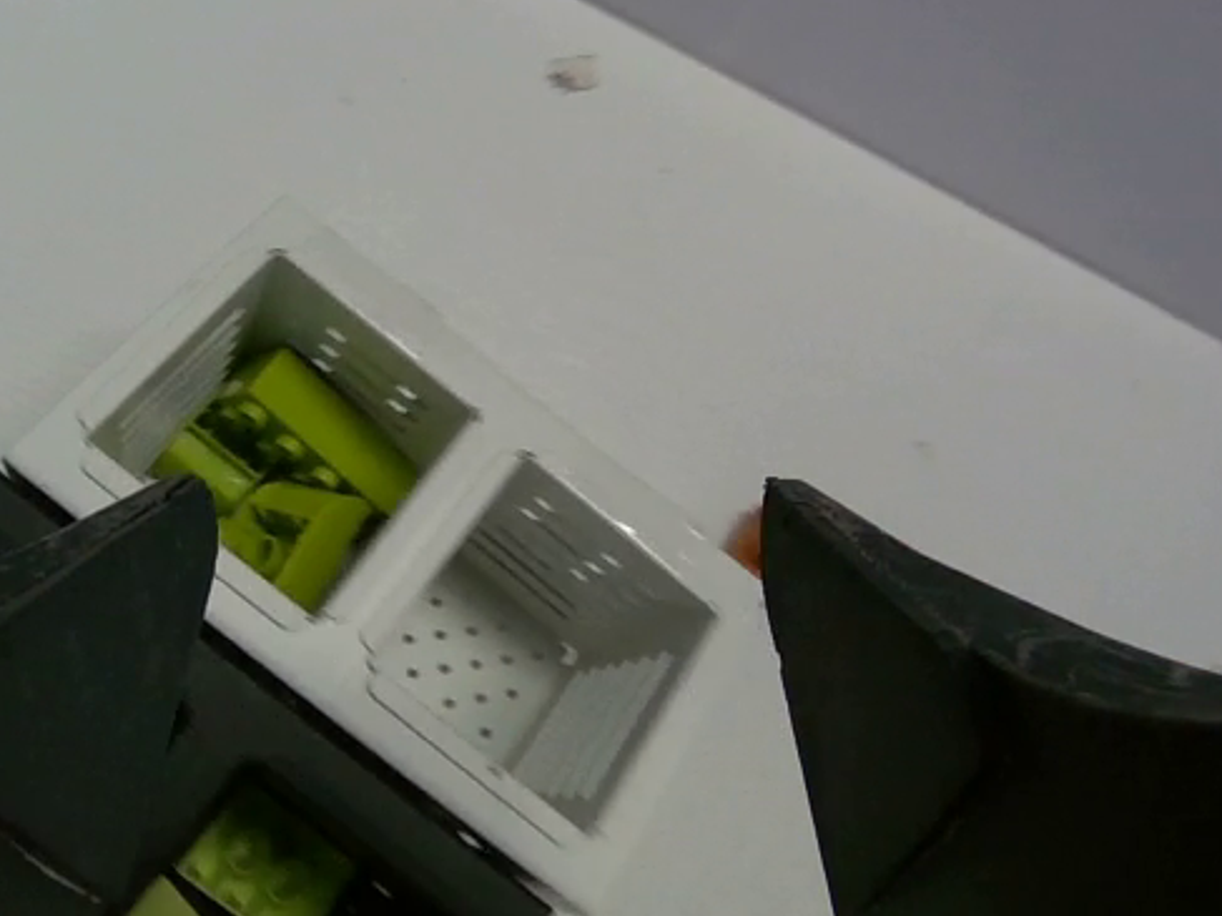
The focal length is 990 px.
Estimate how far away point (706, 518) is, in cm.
45.1
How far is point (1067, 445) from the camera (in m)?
0.55
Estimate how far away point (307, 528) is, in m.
0.32
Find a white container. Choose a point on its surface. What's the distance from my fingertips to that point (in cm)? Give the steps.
Where the fingertips would meet: at (482, 499), depth ≈ 14.9 cm
White container: at (528, 643), depth ≈ 37.6 cm
Ahead = object depth - fingertip depth = 37.6 - 14.9 = 22.7 cm
Right of the fingertips ≈ 0.9 cm
Down from the fingertips ≈ 8.1 cm
Straight-line distance = √(ahead² + right² + down²) = √(22.7² + 0.9² + 8.1²) = 24.1 cm
